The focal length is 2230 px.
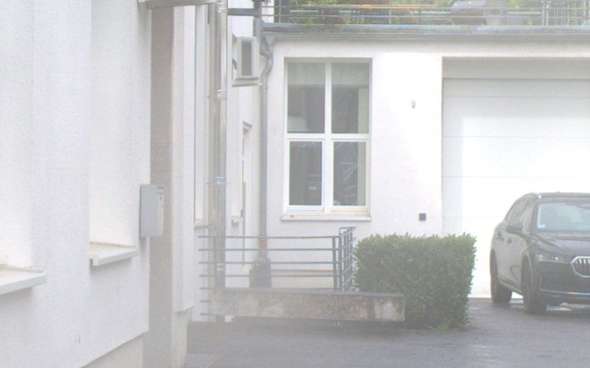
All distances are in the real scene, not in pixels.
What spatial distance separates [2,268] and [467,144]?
24501 mm

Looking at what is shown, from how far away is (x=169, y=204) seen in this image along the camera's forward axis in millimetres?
13615

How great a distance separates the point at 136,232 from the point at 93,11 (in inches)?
98.8

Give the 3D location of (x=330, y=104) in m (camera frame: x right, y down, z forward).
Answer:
(0.62, -1.37, 39.03)

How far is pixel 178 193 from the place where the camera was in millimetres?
13711

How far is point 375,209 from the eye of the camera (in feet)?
110

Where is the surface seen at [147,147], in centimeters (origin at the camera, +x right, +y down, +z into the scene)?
(-88, -21, 1327)

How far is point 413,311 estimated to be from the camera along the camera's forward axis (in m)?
21.8

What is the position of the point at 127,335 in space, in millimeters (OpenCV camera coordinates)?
(-933, 835, 12351)

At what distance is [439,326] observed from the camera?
24.2 meters

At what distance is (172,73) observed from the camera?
53.8ft

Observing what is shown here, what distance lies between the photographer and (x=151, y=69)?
13368mm

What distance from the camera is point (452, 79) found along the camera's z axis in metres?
33.2

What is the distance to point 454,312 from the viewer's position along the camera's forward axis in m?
23.3

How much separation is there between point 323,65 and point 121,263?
2240cm
